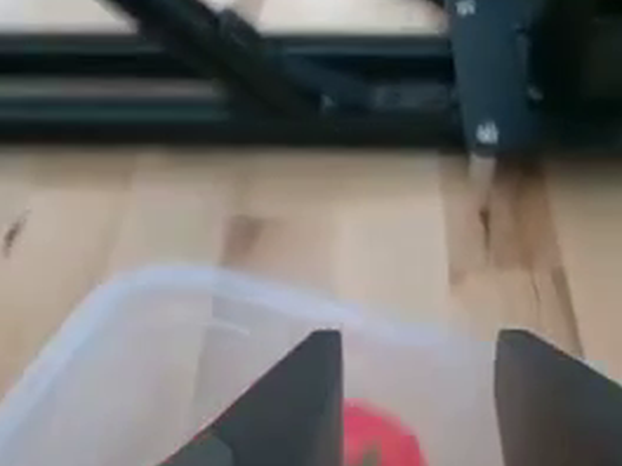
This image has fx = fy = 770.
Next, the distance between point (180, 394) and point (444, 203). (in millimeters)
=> 139
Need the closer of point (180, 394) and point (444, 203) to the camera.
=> point (180, 394)
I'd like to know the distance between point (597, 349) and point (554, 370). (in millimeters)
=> 202
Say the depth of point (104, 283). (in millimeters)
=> 306
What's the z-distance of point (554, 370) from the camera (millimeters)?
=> 88
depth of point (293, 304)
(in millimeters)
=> 295
